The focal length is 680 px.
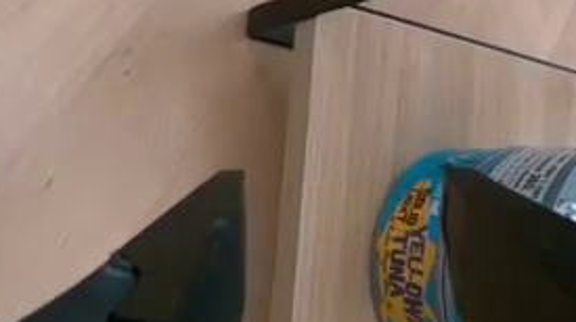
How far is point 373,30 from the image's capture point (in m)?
0.24

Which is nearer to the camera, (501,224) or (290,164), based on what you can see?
(501,224)

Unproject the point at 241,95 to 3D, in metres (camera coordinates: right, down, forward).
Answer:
(-0.018, -0.026, 0.263)

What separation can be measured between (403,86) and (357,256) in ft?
0.21

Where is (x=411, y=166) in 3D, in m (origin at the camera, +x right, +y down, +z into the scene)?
(0.045, 0.001, 0.251)

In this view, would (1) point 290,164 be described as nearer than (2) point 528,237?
No

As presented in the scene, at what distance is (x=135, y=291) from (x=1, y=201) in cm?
16.0

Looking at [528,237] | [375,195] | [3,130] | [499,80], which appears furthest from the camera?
[499,80]

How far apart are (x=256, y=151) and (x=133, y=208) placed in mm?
55

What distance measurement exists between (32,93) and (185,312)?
0.17 meters

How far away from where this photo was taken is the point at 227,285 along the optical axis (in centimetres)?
8.9

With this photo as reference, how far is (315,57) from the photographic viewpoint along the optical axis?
22.8cm

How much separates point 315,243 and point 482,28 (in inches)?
7.02

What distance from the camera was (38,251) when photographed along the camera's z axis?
21.8cm

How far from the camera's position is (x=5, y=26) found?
0.21 meters

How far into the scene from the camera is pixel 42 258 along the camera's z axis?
0.22 m

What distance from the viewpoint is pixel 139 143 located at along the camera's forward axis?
0.24 meters

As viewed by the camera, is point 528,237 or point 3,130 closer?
point 528,237

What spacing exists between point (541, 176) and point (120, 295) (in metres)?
0.17

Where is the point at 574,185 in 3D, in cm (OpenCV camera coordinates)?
(8.3, 0.7, 20.2)

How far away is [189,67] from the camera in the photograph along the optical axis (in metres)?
0.25

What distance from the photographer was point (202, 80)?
25.3cm

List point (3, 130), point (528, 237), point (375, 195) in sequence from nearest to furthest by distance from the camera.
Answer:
point (528, 237)
point (3, 130)
point (375, 195)
